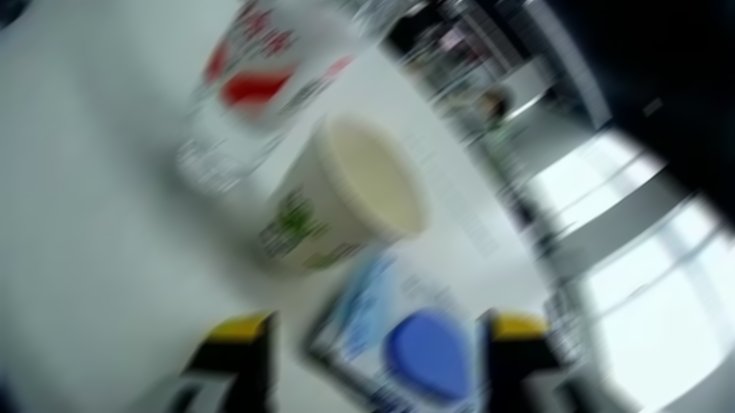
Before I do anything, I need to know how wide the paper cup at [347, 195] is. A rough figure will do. 8 centimetres
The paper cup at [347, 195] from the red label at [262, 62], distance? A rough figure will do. 6 centimetres
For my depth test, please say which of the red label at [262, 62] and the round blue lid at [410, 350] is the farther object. the round blue lid
